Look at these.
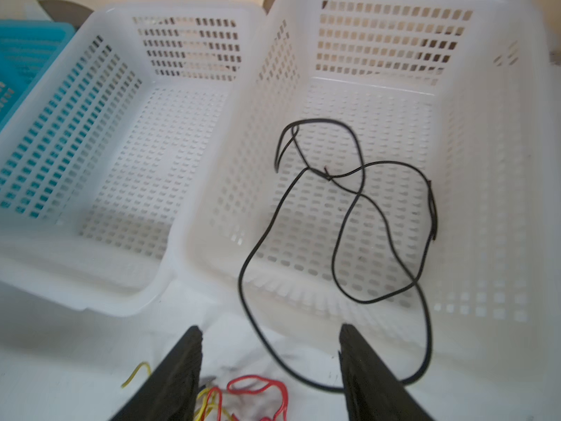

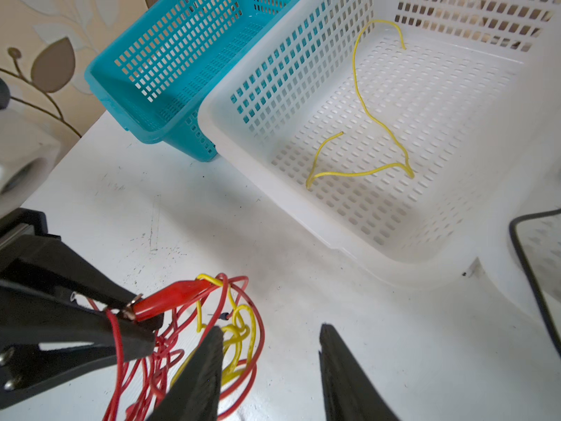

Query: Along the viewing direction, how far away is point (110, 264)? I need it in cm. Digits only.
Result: 33.0
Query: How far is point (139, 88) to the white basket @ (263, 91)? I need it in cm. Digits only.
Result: 27.3
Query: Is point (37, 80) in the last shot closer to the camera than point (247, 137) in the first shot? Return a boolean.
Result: False
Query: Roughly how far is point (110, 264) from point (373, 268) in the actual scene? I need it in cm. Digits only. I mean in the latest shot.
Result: 35.4
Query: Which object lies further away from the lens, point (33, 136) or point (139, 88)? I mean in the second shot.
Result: point (139, 88)
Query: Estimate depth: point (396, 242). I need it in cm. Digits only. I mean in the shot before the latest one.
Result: 26.4
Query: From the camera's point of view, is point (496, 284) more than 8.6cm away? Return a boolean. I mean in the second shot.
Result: True
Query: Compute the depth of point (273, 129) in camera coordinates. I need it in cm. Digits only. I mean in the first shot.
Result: 29.5
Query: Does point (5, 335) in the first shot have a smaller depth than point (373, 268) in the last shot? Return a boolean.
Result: False
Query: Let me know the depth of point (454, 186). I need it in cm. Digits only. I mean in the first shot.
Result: 25.5
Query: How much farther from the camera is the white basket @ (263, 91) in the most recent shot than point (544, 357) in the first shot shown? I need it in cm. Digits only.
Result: 14.0
